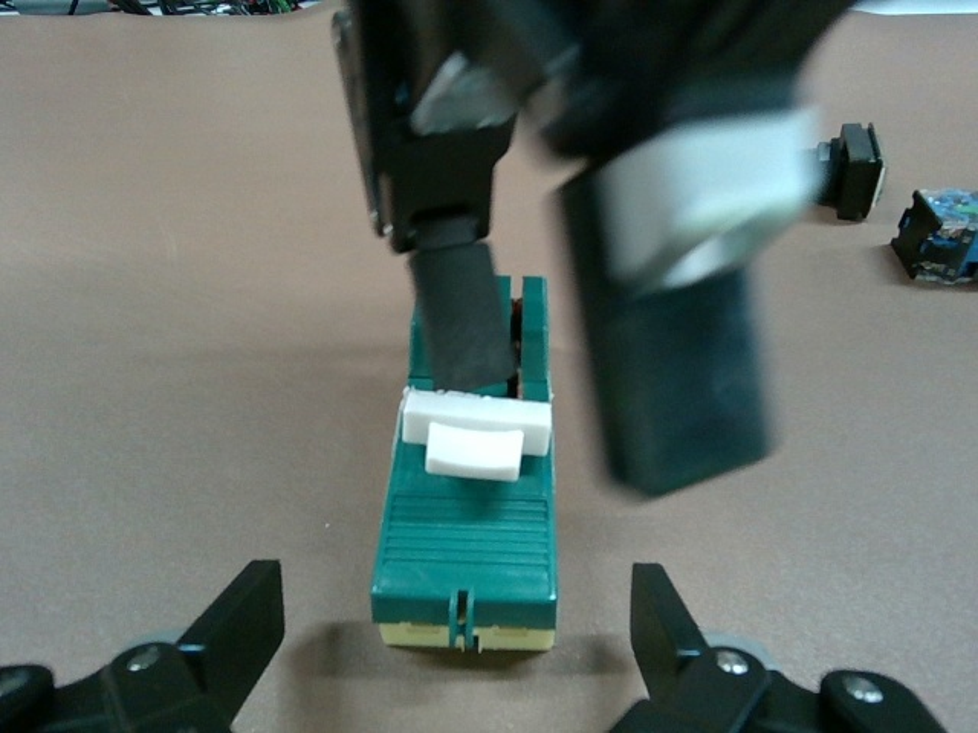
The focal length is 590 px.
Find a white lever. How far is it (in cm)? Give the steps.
Location: (474, 435)
Edge pixels: (427, 448), (520, 457)
Size in the image = sqrt((520 - 427)^2 + (457 - 448)^2) = 93 px
Actual size ≈ 2.2 cm
Distance from the camera = focal length * actual size / size in the image = 590 * 2.2 / 93 = 14.0 cm
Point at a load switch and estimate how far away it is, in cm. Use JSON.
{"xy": [466, 519], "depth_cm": 14.3}
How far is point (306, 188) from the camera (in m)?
0.332
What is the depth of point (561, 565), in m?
0.169
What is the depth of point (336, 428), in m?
0.205
